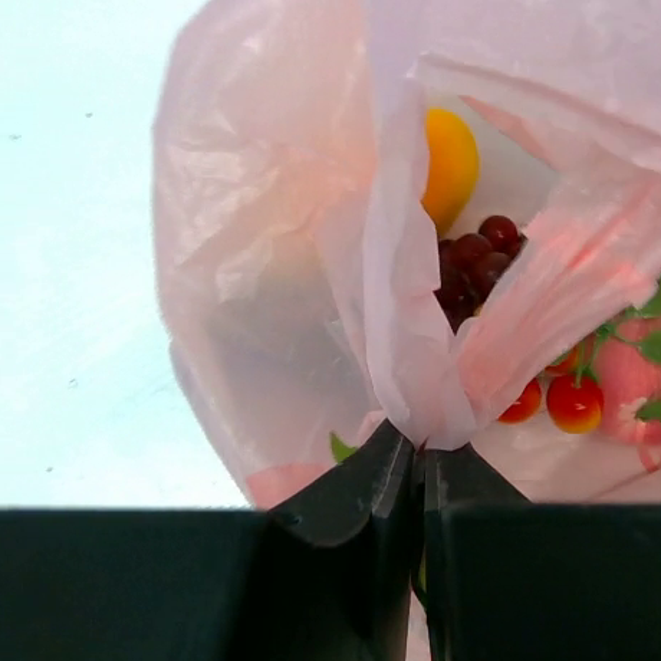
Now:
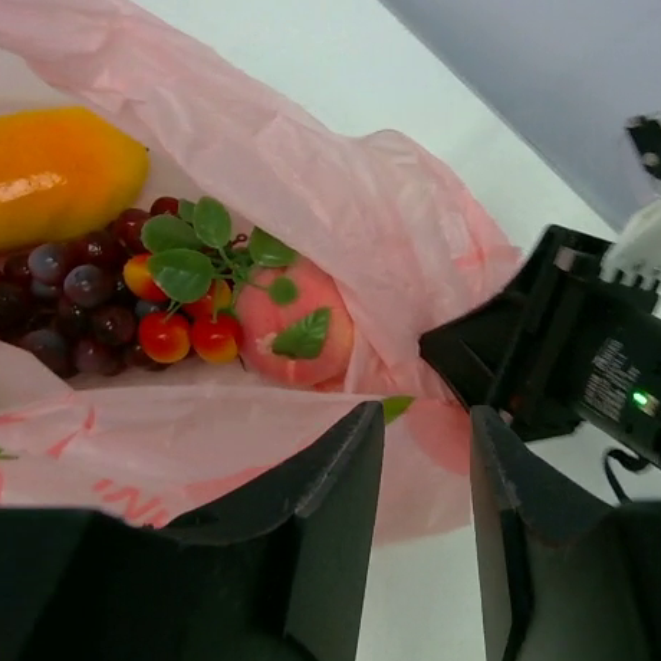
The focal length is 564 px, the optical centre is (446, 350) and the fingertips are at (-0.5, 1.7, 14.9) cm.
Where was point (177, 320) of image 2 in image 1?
[535, 383]
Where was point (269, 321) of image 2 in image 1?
[640, 383]
